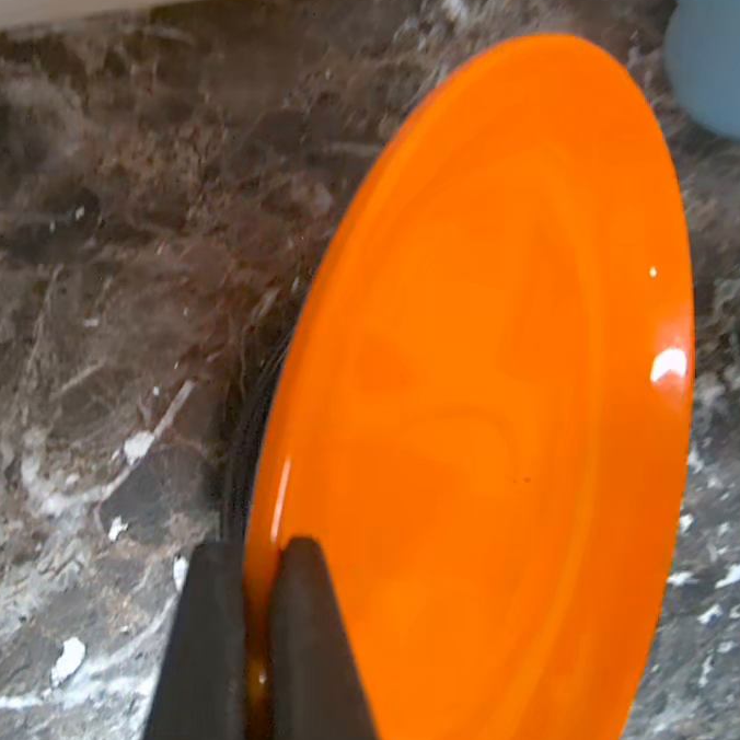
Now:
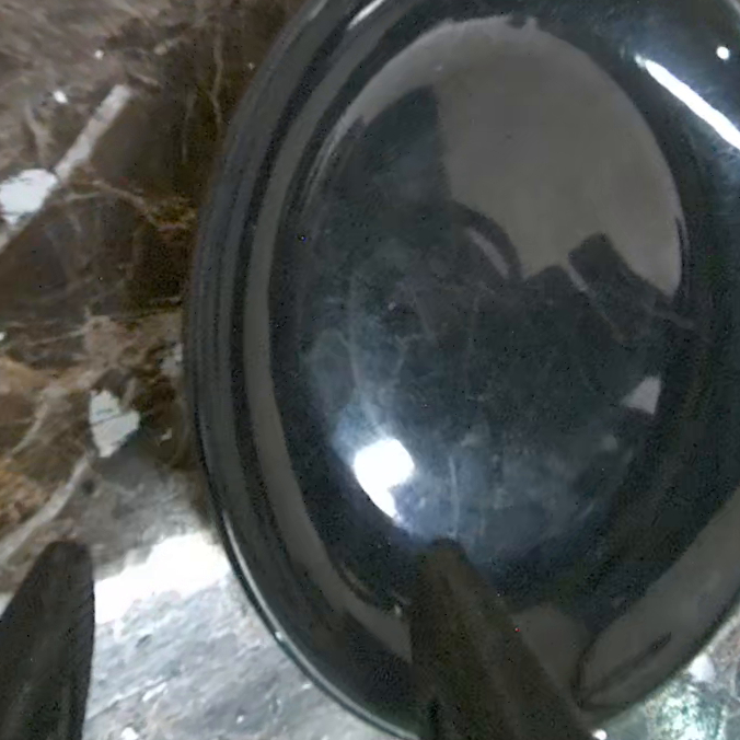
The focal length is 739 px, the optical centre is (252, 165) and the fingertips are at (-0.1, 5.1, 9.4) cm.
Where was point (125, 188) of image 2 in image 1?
[191, 440]
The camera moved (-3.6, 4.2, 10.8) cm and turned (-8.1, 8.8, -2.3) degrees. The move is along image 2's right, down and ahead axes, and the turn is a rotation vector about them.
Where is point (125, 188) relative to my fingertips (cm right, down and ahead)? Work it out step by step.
In image 1: (191, 440)
Lens distortion: small, but non-square pixels can throw off triangulation
Depth ≈ 12.8 cm
Right of the camera = (x − centre x) × depth ÷ focal length = (125 − 252) × 12.8 ÷ 739 = -2.2 cm
Down from the camera = (y − centre y) × depth ÷ focal length = (188 − 165) × 12.8 ÷ 739 = 0.4 cm
From the fingertips = (right, down, depth) − fingertips = (-2.2, 0.4, 12.8) − (-0.1, 5.1, 9.4) = (-2.1, -4.7, 3.4) cm
Between the fingers? no
